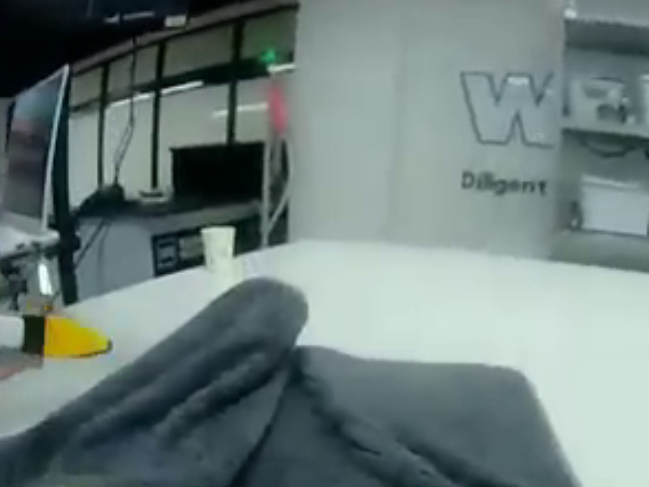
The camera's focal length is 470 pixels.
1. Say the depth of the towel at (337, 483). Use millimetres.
283 mm
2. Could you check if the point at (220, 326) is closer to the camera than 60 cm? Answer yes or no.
Yes
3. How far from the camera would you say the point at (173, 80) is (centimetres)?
433.2 cm
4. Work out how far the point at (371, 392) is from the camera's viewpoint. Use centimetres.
41.6 cm
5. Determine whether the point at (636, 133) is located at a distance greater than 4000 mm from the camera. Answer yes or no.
No
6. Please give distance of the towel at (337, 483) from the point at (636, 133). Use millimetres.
2121 mm
